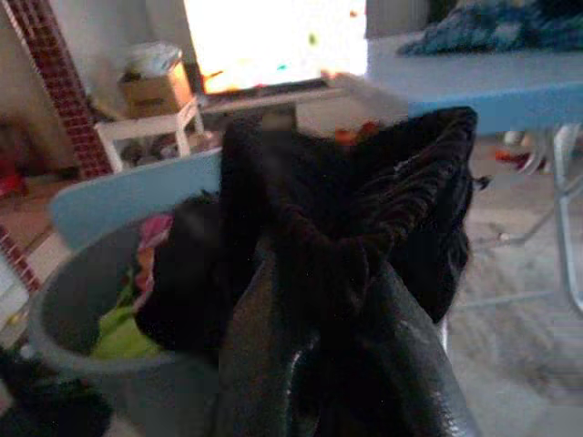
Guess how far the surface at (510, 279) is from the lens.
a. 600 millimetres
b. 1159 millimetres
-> b
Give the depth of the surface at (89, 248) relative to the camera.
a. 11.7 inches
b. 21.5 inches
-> b
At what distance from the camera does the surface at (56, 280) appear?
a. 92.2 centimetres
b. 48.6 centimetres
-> b
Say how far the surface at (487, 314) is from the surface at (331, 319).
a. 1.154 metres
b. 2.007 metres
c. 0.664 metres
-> a
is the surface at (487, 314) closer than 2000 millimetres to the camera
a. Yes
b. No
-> a
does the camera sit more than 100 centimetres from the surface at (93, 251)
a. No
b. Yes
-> a
